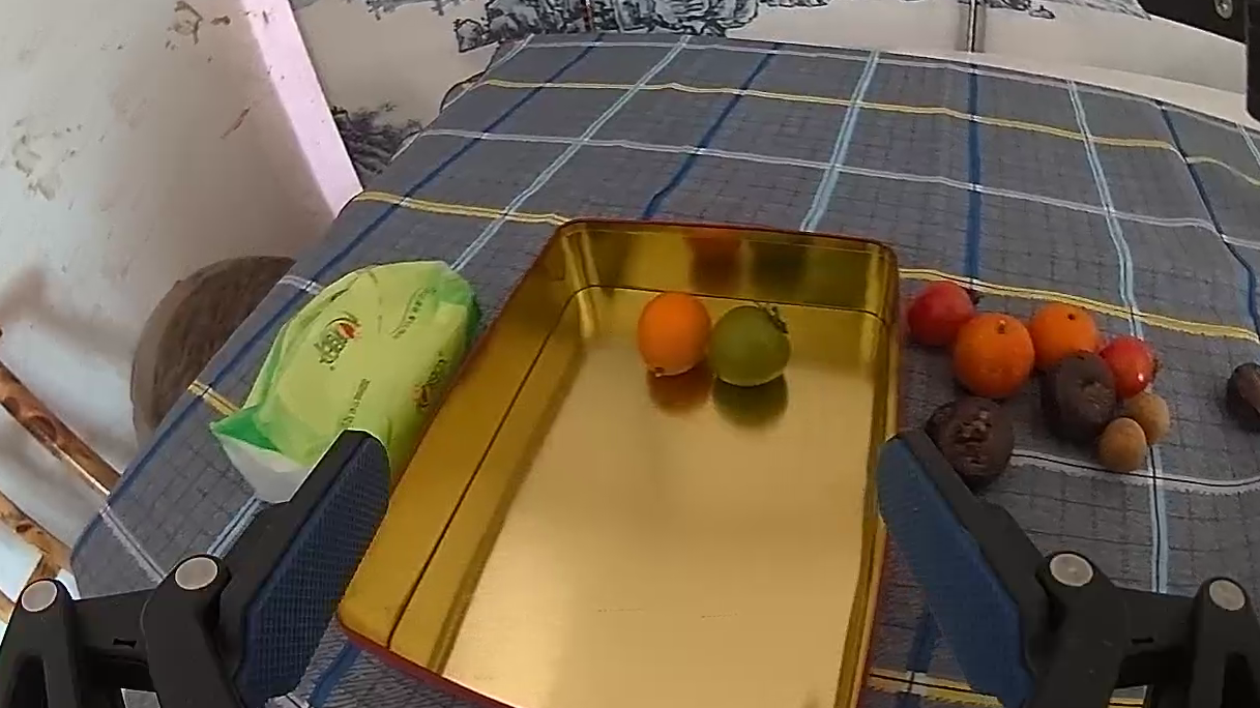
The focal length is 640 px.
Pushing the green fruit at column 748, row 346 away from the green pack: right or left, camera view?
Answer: right
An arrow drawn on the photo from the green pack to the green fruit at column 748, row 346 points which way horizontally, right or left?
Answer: right
